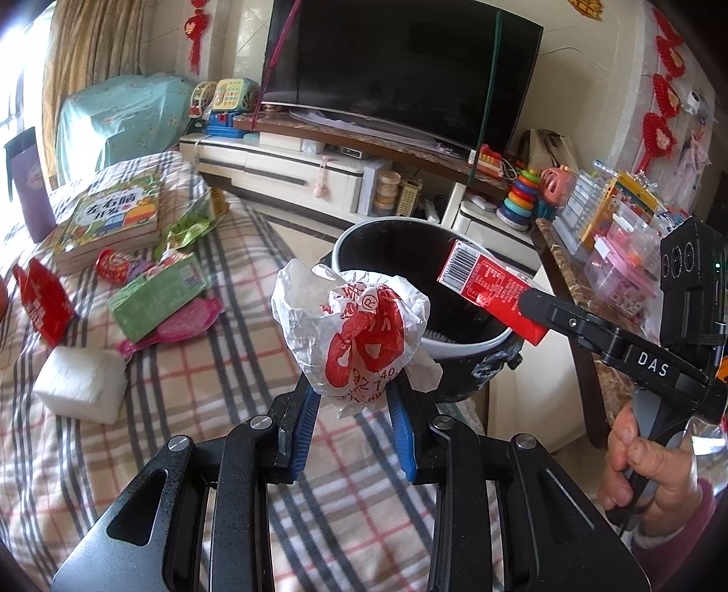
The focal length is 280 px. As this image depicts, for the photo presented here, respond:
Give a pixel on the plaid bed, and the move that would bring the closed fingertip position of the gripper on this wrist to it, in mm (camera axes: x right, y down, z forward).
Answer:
(191, 410), offset (-107, 39, 26)

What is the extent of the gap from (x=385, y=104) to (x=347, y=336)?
1259 millimetres

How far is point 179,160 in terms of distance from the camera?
17.40 inches

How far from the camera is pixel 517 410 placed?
600mm

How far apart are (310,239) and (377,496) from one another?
1.119 metres

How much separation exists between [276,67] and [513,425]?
1.757m

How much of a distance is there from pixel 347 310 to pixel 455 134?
3.915 ft

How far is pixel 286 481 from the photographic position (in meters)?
0.066

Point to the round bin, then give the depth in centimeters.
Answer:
[473,345], 20.4 centimeters

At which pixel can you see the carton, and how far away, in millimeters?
(490, 286), 166 millimeters

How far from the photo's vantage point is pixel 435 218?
1.147 metres

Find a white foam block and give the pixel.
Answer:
[82, 385]

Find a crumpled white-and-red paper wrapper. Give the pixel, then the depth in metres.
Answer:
(355, 328), 0.085 metres

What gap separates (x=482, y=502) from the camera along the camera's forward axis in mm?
45

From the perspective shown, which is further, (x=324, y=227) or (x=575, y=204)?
(x=324, y=227)

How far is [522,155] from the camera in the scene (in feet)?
3.122

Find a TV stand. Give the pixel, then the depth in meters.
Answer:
(318,168), 1.076 meters

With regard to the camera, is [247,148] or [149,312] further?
[247,148]

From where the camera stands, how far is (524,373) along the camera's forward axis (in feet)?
2.089

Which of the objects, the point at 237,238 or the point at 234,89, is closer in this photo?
the point at 237,238

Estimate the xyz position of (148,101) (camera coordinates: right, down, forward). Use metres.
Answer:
(-1.173, -1.145, 0.988)

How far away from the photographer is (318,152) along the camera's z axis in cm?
111.3

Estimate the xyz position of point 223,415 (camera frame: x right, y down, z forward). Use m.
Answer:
(-0.083, 0.076, 0.159)
